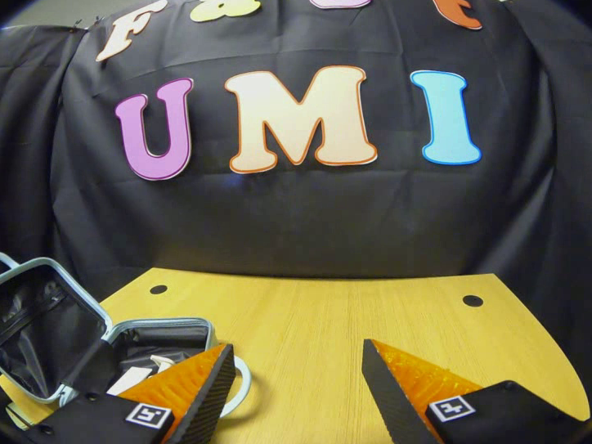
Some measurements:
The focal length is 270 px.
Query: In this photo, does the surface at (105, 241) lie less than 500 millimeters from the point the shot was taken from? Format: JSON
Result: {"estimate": false}
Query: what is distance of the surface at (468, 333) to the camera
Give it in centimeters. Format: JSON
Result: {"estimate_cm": 43.3}
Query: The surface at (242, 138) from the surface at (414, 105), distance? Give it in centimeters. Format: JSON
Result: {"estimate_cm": 47.0}
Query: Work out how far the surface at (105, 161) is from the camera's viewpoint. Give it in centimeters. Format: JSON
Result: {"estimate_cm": 68.8}
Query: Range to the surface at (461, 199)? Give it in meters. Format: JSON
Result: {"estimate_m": 0.616}
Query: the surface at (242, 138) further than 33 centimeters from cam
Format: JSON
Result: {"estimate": true}
